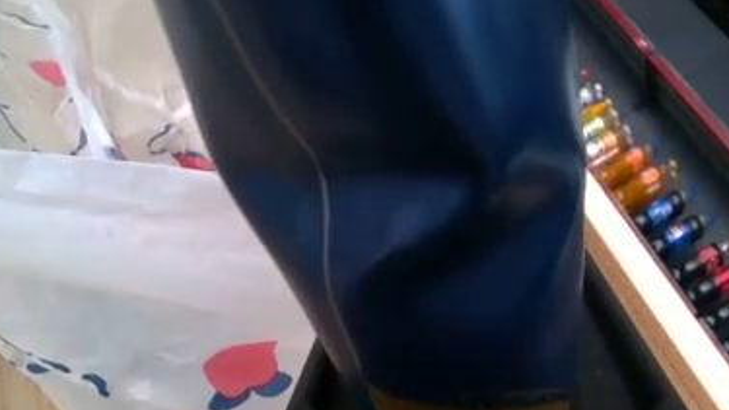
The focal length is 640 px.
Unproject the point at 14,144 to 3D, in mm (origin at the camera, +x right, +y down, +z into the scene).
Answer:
(-113, -19, 215)

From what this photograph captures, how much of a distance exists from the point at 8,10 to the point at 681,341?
0.37 metres

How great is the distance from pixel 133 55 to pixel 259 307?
216 millimetres

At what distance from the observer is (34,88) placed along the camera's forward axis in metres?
0.24

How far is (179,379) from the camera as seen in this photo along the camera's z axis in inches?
6.06

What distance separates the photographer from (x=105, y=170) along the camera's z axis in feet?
0.39

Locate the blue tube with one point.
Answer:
(401, 156)

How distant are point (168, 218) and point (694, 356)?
0.33 m

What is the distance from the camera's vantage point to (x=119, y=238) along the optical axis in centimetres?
11.7

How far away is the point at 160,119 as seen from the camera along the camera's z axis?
12.09 inches

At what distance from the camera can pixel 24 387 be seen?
0.16m

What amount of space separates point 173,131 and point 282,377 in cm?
16.7

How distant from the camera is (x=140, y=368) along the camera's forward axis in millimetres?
145

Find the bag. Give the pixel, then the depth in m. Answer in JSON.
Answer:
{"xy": [28, 292], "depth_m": 0.115}

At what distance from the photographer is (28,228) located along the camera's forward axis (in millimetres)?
107

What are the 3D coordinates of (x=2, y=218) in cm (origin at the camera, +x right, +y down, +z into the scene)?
(-5.7, 0.2, 10.4)
